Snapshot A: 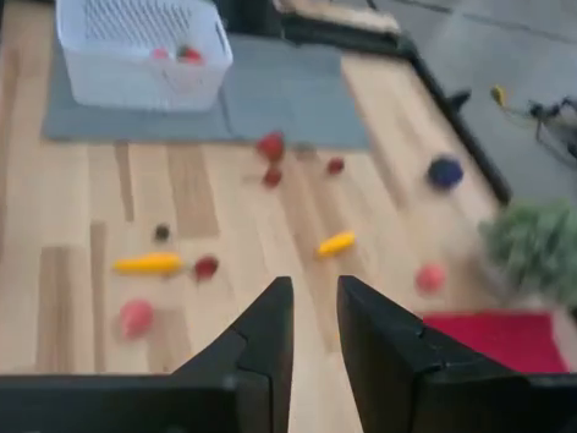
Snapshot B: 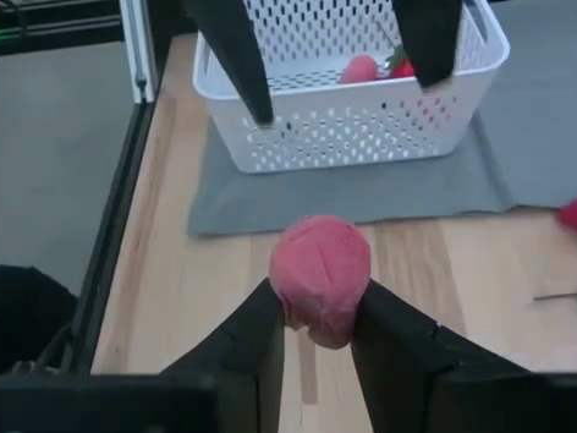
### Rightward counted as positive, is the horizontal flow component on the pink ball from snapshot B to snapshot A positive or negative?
Negative

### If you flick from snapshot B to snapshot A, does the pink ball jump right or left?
Left

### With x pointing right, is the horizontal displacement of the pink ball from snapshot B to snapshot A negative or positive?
Negative

